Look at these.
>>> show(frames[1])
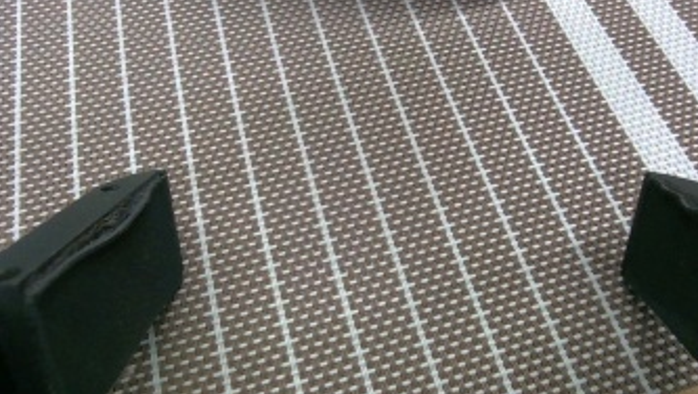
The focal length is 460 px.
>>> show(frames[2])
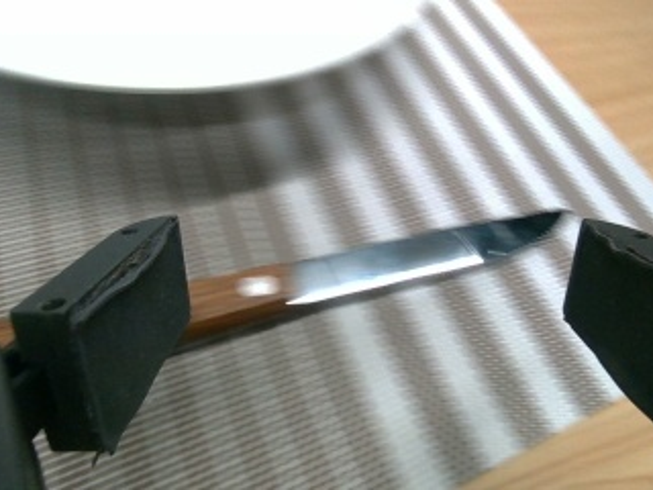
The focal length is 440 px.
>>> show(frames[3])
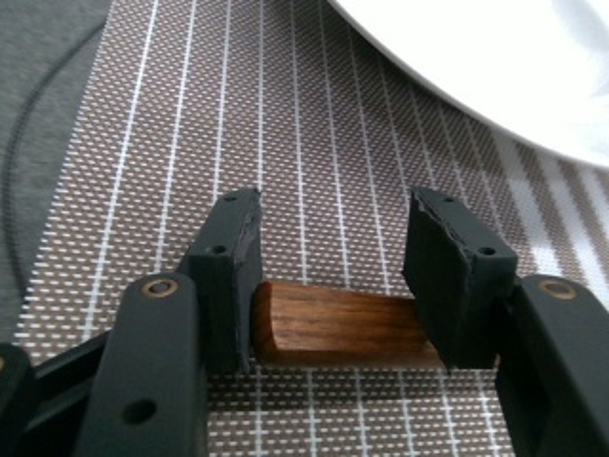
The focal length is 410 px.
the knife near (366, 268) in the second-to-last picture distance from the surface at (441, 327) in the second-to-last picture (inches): 1.1
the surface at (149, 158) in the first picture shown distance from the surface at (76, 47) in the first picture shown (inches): 1.6
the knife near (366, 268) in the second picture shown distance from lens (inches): 5.4
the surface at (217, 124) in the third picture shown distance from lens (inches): 5.0
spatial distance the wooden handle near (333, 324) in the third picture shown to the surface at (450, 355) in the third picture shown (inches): 0.9
